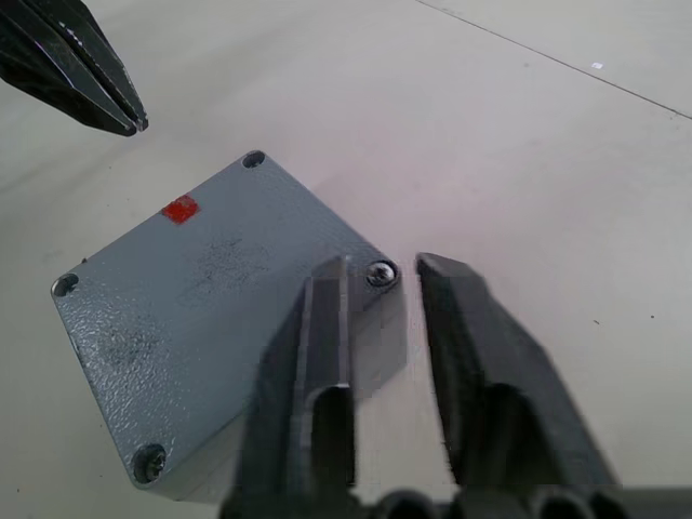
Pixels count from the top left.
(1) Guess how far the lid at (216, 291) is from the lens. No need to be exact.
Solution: 11 centimeters or so.
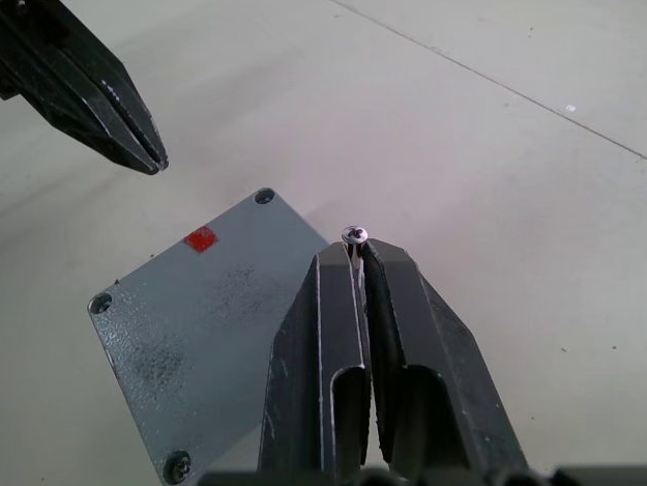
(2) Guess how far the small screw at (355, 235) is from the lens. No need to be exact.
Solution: 11 centimeters or so.
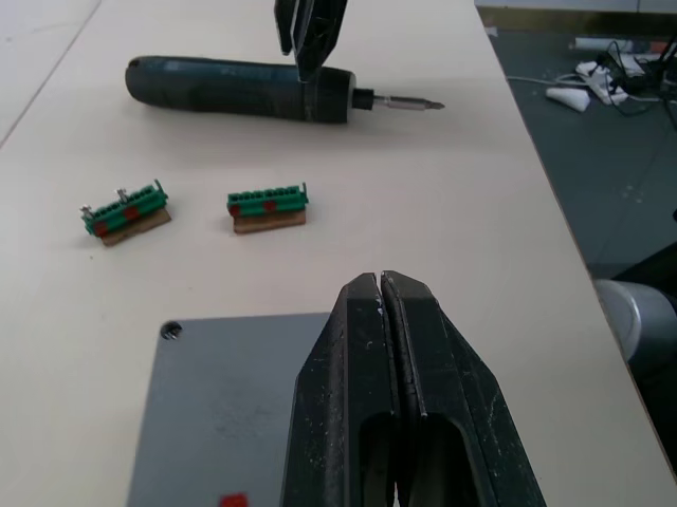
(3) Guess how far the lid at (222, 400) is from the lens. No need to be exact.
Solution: 14 centimeters or so.
